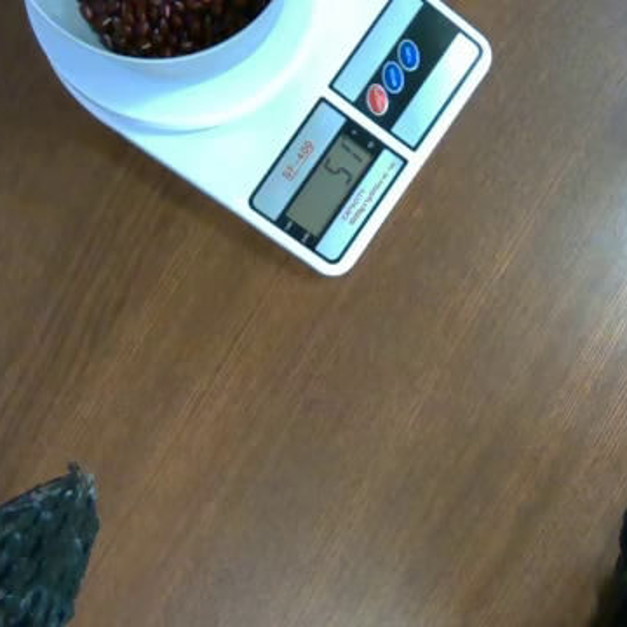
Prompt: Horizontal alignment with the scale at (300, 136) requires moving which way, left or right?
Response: left

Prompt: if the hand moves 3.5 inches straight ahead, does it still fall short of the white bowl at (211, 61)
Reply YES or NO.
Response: YES

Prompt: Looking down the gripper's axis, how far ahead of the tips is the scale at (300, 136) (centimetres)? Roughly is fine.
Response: ~23 centimetres

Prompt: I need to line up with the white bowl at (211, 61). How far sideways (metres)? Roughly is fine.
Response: left by 0.07 metres

